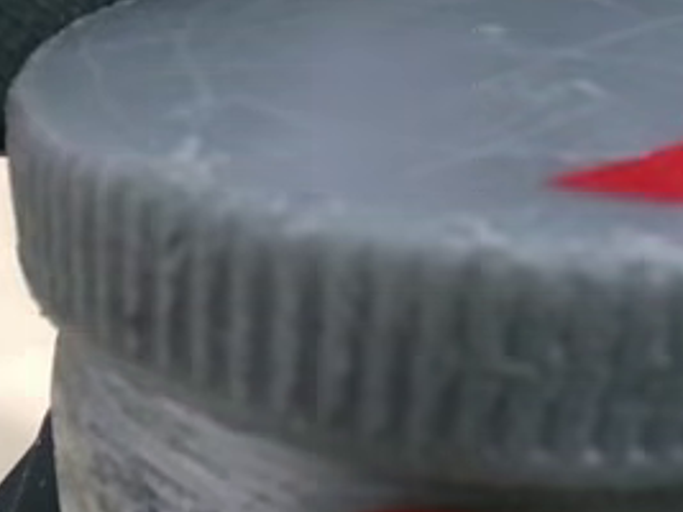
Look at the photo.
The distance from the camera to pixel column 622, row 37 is 63 mm.
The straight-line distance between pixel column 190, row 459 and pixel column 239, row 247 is 12 mm.
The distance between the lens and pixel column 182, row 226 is 54 mm.
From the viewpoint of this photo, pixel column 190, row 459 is 55 mm away.
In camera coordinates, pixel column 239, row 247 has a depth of 53 mm.
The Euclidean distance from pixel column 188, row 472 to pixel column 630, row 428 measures 24 mm.
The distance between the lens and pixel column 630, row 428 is 53 mm.
